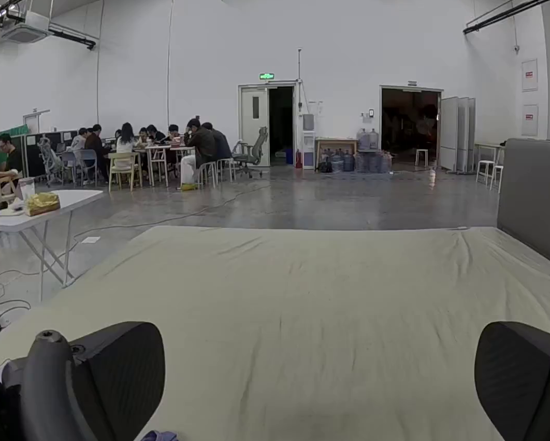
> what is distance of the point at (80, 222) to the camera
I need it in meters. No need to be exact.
3.2
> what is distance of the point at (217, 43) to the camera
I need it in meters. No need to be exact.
6.4
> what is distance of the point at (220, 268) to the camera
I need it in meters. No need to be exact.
1.1
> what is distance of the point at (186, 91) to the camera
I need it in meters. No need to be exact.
6.9
